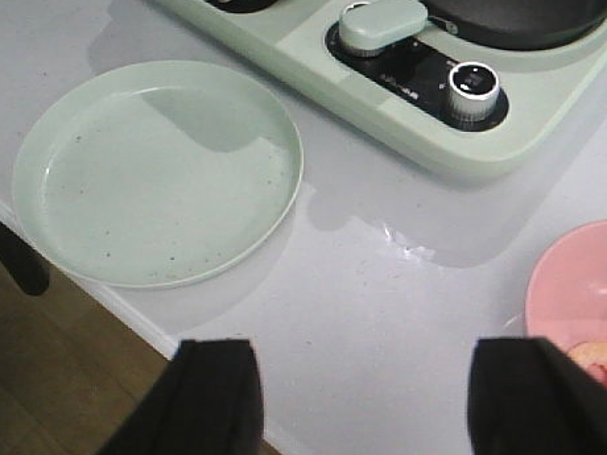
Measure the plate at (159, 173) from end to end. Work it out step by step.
Actual span: about 18.6 cm
Edges: (13, 174), (301, 174)
Span in the image = 301 - 13 = 288 px
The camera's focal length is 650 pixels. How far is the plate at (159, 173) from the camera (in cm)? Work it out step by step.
Depth = focal length * actual span / span in the image = 650 * 18.6 / 288 = 42.0 cm
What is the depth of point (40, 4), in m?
0.54
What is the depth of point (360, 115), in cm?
42.6
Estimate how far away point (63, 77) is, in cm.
49.6
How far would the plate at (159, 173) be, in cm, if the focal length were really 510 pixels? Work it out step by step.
Depth = focal length * actual span / span in the image = 510 * 18.6 / 288 = 32.9 cm
